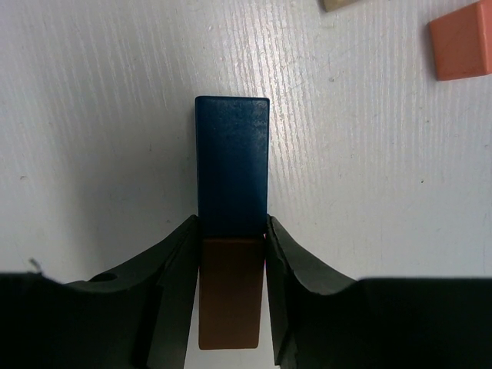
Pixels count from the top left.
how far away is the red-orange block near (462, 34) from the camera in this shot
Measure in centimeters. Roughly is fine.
~13 cm
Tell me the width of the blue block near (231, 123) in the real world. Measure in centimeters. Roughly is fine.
~3 cm
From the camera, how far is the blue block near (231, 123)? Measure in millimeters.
~121 mm
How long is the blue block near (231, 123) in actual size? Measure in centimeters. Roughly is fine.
~6 cm
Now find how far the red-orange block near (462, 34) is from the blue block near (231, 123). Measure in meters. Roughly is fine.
~0.11 m
